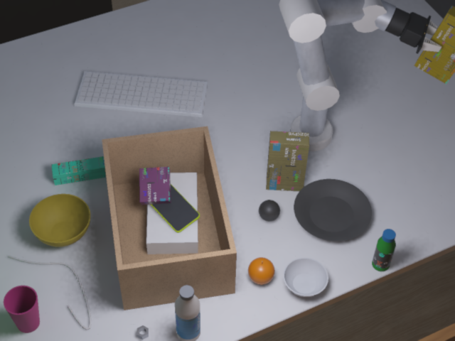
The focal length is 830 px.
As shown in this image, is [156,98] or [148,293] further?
[156,98]

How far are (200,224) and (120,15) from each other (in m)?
0.833

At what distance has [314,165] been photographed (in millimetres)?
2194

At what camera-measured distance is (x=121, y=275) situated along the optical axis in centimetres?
179.6

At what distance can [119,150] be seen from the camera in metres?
2.041

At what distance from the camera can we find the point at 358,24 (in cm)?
205.9

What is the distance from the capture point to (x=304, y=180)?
216.3 centimetres

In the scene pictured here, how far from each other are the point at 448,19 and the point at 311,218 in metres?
0.588

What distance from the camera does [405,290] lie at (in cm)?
278.4

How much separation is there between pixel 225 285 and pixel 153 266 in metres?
0.201

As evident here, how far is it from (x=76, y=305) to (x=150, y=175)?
1.162ft

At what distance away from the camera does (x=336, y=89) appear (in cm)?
206.5

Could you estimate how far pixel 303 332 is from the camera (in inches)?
105.43

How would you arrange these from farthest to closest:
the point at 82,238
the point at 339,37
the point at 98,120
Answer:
1. the point at 339,37
2. the point at 98,120
3. the point at 82,238

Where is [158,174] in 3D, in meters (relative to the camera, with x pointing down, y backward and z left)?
(0.009, -2.015, 0.166)

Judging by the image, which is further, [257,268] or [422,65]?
[422,65]

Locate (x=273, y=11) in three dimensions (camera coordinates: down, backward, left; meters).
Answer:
(-0.497, -2.592, -0.143)
